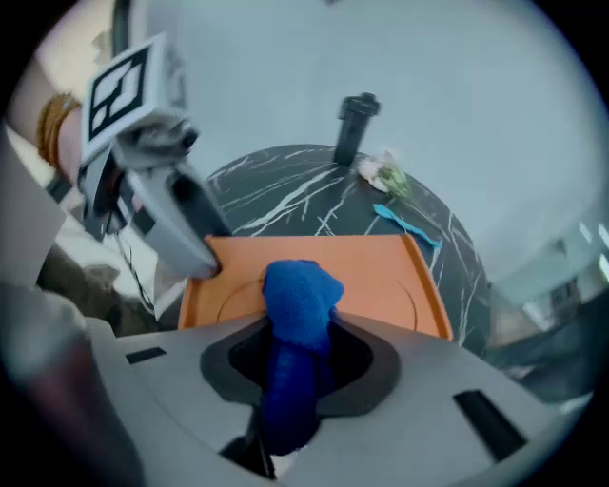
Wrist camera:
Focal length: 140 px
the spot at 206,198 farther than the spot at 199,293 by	3.5 cm
